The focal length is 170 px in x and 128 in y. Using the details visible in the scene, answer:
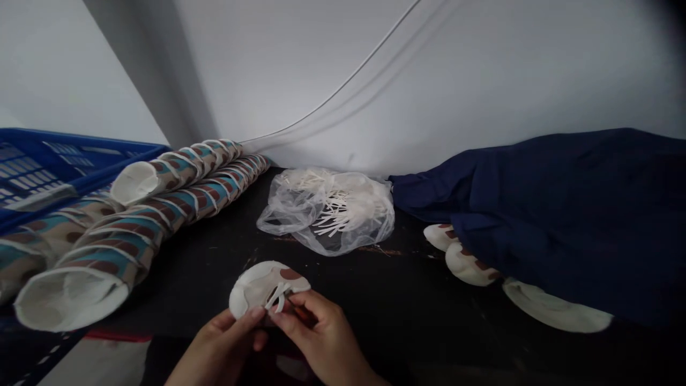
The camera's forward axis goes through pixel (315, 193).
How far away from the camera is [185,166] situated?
375 mm

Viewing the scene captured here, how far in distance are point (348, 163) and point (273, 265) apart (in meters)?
0.513

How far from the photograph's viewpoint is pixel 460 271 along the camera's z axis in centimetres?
33.8

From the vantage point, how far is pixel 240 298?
0.690 feet

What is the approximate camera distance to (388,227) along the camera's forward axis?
1.299 feet

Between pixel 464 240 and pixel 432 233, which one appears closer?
pixel 464 240

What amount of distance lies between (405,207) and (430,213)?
65mm

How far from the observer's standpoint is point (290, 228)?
0.395 m

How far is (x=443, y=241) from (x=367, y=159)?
404mm

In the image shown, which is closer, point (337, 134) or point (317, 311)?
point (317, 311)

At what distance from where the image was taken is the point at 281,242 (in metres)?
0.373

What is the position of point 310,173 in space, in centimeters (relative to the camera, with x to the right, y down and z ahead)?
(-1.7, -8.8, 56.0)

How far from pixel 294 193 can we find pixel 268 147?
0.884 ft

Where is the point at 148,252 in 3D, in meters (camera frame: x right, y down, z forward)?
(-0.284, 0.134, 0.288)

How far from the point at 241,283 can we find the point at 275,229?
182mm

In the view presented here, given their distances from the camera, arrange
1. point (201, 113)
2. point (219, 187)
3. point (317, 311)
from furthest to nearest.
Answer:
point (201, 113), point (219, 187), point (317, 311)

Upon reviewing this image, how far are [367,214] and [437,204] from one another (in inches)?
8.40

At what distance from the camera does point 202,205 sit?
380mm

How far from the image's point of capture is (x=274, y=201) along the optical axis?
0.446 metres

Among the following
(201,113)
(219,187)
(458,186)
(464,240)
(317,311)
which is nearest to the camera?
(317,311)

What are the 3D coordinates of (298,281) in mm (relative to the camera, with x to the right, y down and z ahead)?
(-24, 168, 243)

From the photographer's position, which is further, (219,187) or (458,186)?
(458,186)

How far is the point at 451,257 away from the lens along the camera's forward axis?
0.343m
